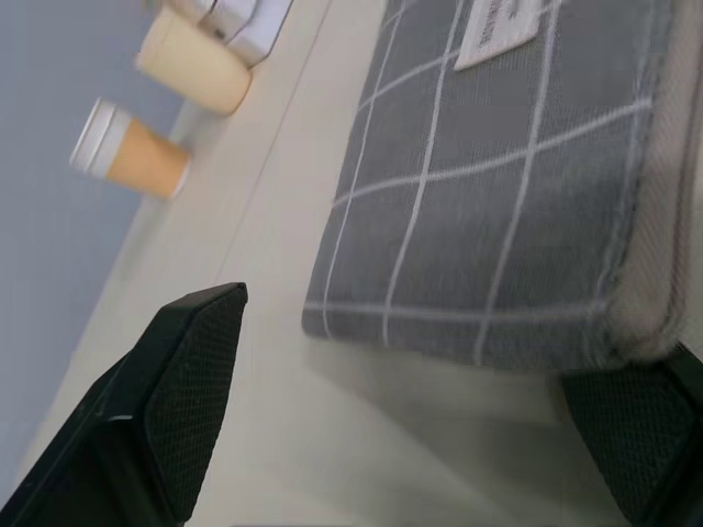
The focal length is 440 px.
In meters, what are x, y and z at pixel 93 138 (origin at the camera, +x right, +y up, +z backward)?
(-0.231, 0.115, -0.385)

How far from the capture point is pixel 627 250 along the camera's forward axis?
0.07 meters

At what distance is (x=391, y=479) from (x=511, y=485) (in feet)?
0.11

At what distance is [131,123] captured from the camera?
40.3cm

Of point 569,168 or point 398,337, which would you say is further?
point 398,337

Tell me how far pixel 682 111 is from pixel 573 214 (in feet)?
0.07

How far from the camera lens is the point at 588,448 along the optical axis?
0.08 m

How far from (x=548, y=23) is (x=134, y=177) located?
41.6cm

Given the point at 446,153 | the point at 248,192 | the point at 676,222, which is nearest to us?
the point at 676,222

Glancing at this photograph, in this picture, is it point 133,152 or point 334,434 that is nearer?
point 334,434

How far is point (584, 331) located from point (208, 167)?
345 millimetres

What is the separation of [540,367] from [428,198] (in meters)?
0.05

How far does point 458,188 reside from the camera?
4.01 inches

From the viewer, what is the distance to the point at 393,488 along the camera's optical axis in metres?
0.11

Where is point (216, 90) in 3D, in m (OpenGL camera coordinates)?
(-0.117, 0.153, -0.374)

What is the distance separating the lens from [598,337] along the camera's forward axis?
6.8 centimetres

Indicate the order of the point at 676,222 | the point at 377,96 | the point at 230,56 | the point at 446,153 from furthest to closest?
the point at 230,56
the point at 377,96
the point at 446,153
the point at 676,222

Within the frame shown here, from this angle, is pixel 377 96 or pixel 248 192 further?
pixel 248 192

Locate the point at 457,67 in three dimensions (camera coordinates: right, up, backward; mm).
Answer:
(29, 55, -118)

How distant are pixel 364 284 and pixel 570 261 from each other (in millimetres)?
62

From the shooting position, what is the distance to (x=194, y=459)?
72 mm

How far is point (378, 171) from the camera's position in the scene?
0.443ft

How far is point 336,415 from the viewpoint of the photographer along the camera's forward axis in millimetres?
132
